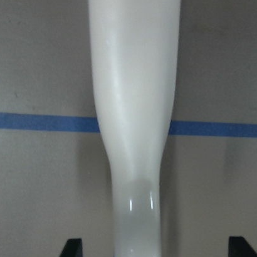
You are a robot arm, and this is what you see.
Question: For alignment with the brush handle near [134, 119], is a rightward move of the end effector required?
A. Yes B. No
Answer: B

